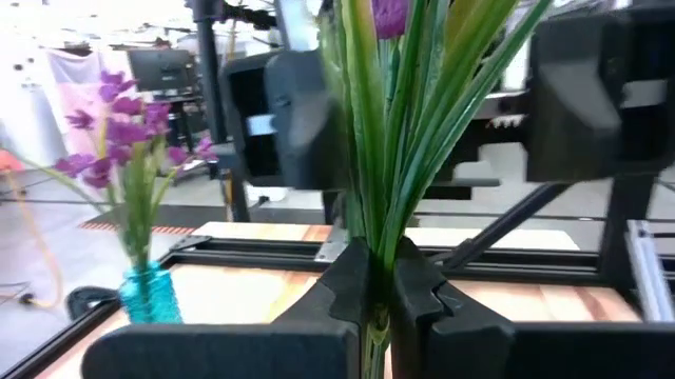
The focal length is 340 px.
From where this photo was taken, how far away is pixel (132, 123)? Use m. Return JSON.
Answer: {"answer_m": 0.337}
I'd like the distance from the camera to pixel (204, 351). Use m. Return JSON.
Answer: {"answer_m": 0.035}
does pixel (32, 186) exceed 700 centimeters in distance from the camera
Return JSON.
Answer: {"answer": false}
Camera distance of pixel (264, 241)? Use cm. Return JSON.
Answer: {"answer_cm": 67.8}
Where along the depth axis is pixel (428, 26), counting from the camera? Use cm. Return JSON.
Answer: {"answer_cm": 8.8}
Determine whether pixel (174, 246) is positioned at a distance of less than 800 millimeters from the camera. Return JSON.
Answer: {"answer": true}
